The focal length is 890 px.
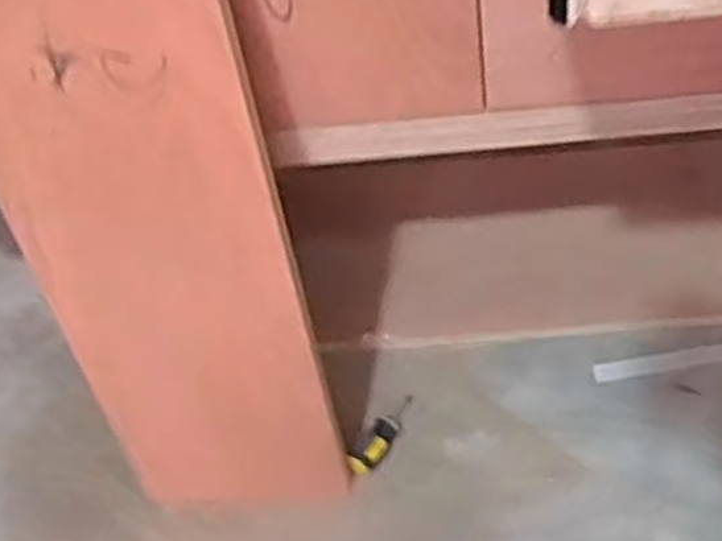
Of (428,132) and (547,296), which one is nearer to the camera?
(428,132)

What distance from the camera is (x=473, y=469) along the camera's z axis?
880mm

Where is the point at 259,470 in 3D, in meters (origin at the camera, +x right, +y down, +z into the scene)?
(-0.096, 0.192, 0.866)

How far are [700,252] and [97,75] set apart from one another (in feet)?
2.15

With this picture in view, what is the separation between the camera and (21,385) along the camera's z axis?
1.04 metres

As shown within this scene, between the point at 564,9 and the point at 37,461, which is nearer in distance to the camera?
the point at 564,9

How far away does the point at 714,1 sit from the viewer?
0.37 meters

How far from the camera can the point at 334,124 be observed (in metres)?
0.71

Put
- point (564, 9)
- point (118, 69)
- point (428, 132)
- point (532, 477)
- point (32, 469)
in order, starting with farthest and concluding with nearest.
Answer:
point (32, 469) → point (532, 477) → point (428, 132) → point (118, 69) → point (564, 9)

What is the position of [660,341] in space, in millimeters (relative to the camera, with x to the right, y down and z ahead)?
(322, 76, 929)

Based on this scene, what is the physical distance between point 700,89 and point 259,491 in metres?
0.55

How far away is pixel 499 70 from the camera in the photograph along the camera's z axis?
67.2 centimetres

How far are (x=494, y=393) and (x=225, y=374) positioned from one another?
0.29 m

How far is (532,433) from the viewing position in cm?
89.5

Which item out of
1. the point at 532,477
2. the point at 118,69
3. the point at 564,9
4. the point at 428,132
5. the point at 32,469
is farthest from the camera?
the point at 32,469

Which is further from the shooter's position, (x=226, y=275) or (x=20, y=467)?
(x=20, y=467)

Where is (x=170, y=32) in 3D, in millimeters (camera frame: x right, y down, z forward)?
(-120, -152, 587)

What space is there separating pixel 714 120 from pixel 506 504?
0.41 m

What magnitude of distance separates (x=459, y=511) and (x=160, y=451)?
29.2 cm

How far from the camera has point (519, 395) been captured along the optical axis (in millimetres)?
923

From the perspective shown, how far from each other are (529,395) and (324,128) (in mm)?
382

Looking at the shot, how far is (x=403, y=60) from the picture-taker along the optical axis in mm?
669

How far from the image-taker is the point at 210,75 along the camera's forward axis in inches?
23.94
